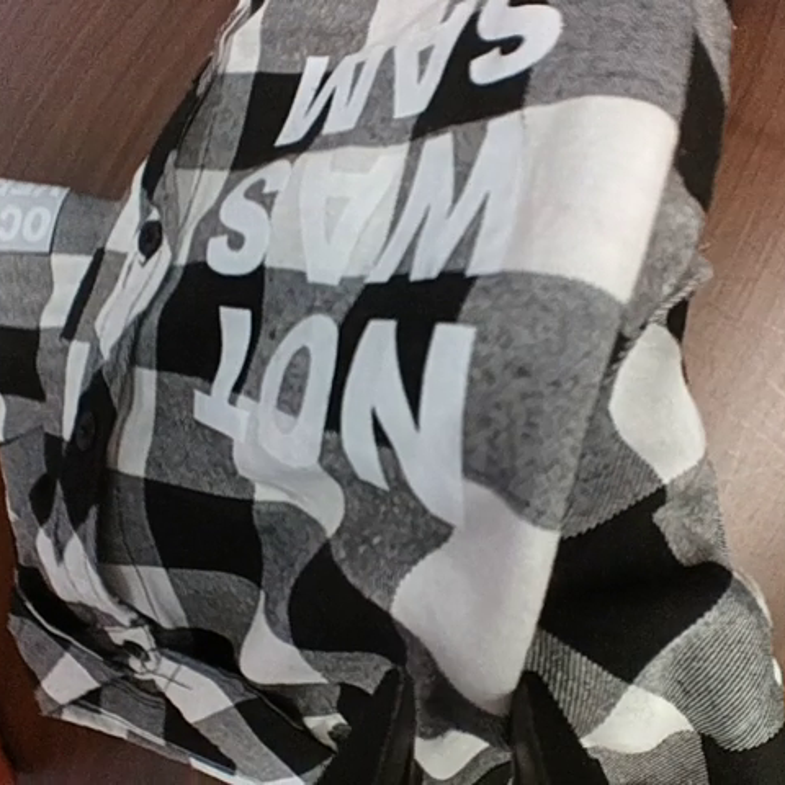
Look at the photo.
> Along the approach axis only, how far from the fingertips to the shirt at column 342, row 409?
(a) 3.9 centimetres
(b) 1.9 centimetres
(a) 3.9 centimetres
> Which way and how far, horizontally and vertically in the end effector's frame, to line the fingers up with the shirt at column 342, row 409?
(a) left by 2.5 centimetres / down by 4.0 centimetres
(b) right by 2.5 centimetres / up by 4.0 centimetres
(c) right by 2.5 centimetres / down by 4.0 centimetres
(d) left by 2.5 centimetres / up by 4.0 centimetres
(d) left by 2.5 centimetres / up by 4.0 centimetres
